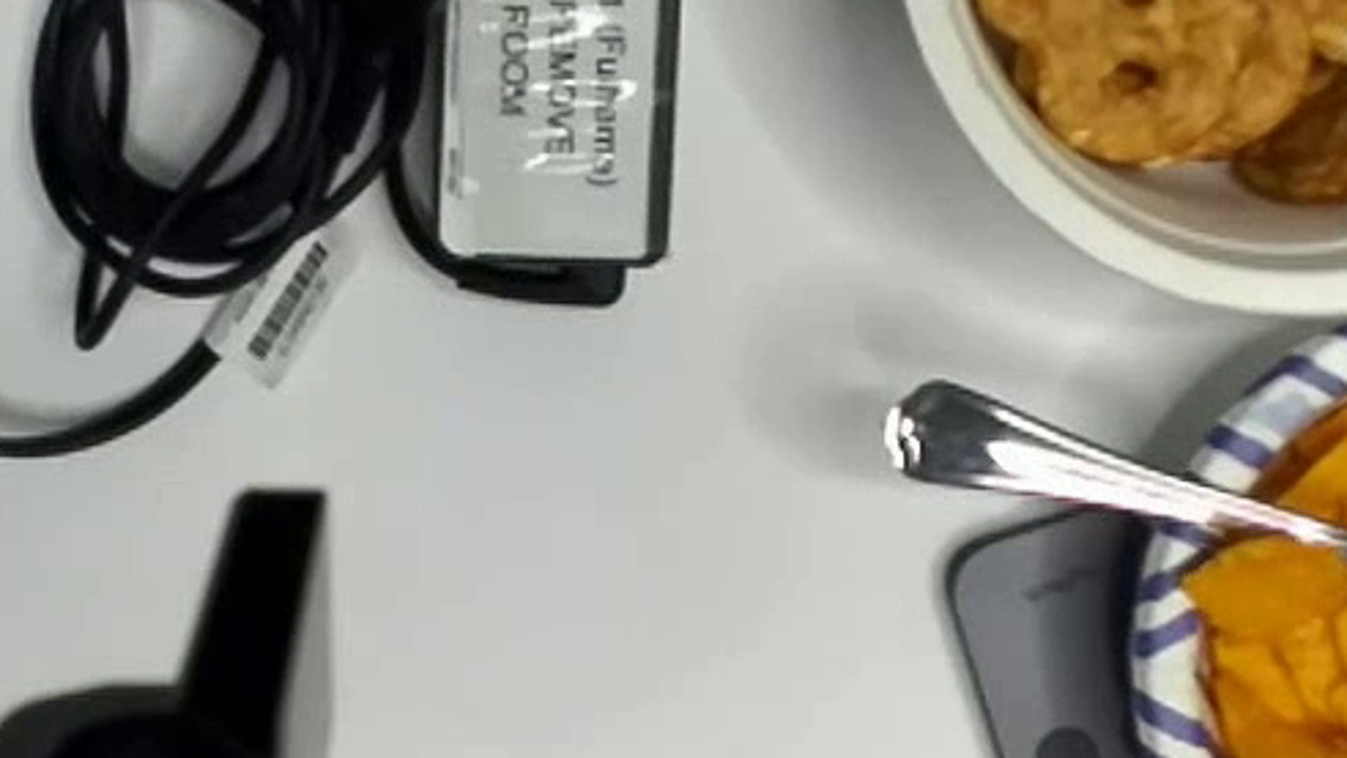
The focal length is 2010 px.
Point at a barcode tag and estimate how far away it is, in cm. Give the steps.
Location: (261, 324)
Edges: (234, 366), (322, 234)
Apparent size = sqrt((322 - 234)**2 + (366 - 234)**2) = 159 px
Actual size ~ 3.3 cm
Distance = focal length * actual size / apparent size = 2010 * 3.3 / 159 = 41.7 cm
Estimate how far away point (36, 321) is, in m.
0.420
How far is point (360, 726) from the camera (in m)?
0.429
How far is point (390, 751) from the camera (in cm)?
43.0
